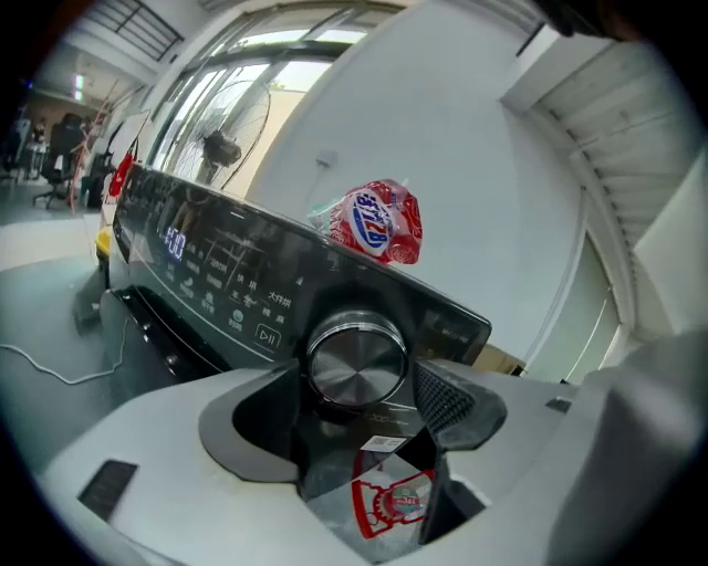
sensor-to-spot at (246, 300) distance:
9.8 cm
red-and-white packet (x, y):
(377, 221)
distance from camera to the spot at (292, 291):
9.9 cm
